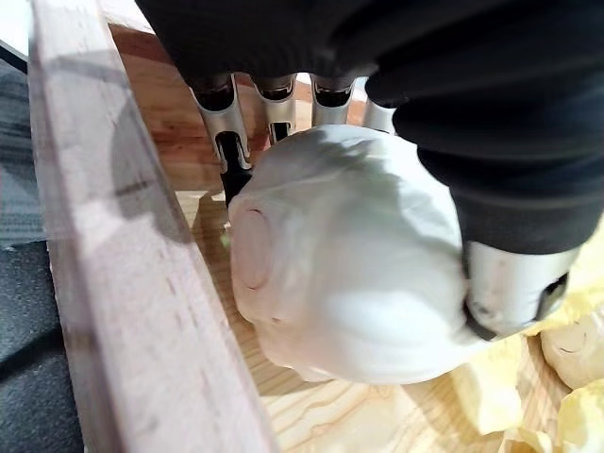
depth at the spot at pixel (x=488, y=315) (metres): 0.08
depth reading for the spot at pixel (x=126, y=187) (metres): 0.08
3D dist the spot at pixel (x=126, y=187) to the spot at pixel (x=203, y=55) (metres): 0.04
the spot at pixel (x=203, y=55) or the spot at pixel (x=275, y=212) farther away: spot at pixel (x=275, y=212)
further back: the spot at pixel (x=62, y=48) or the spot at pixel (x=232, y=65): spot at pixel (x=62, y=48)
